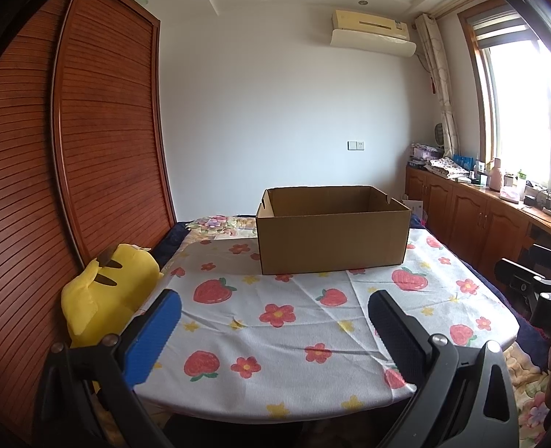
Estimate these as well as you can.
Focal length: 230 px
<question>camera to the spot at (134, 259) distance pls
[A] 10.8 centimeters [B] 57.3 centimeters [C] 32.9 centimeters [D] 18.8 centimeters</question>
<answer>[B]</answer>
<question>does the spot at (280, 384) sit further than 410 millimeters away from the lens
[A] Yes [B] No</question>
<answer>[B]</answer>
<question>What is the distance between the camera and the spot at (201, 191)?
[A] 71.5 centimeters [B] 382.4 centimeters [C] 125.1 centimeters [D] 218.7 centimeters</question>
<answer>[D]</answer>
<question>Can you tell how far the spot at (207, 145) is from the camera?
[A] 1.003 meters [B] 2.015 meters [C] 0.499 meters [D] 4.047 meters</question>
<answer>[B]</answer>
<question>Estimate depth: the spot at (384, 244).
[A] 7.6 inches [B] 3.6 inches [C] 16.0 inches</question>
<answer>[C]</answer>
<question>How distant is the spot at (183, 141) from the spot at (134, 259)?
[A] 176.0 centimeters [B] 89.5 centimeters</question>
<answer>[A]</answer>
